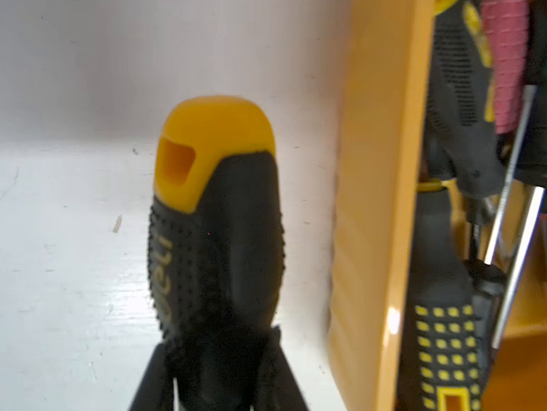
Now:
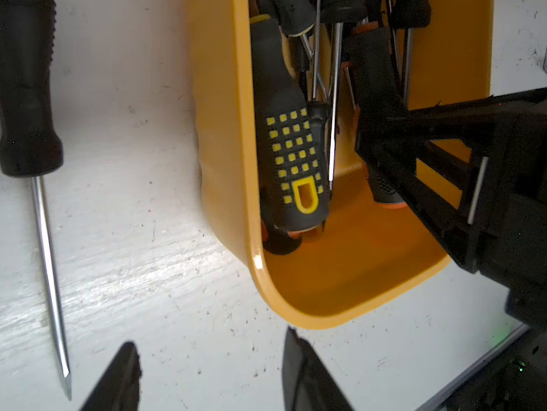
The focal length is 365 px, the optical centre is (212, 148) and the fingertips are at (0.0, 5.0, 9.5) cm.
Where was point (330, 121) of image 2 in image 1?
[507, 289]
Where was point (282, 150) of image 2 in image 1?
[430, 347]
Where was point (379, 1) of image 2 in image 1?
out of view
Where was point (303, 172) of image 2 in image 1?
[455, 381]
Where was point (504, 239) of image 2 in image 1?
out of view
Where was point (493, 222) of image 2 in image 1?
out of view
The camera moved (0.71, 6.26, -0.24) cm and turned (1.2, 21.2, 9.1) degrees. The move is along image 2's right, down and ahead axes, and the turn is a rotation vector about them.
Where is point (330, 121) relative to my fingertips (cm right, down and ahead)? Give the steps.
In image 1: (507, 289)
Lens distortion: small, but non-square pixels can throw off triangulation
Depth ≈ 21.0 cm
Right of the camera = (x - centre x) · depth / focal length = (330 - 212) · 21.0 / 365 = 6.8 cm
Down from the camera = (y - centre y) · depth / focal length = (121 - 148) · 21.0 / 365 = -1.6 cm
Offset = (right, down, depth) - fingertips = (6.8, -1.6, 21.0) - (0.0, 5.0, 9.5) = (6.8, -6.6, 11.5) cm
Would the fingertips close on that exact spot? no
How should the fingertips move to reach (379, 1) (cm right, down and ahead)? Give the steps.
In image 1: out of view, so can't triangulate
Depth ≈ 21.6 cm
Right of the camera ≈ 9.9 cm
Down from the camera ≈ -8.2 cm
Offset = (right, down, depth) - fingertips = (9.9, -8.2, 21.6) - (0.0, 5.0, 9.5) = (9.9, -13.2, 12.1) cm
Would the fingertips close on that exact spot? no
